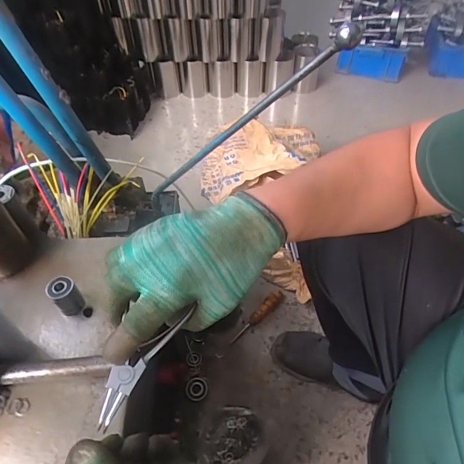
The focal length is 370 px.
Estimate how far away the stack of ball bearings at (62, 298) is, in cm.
44.4
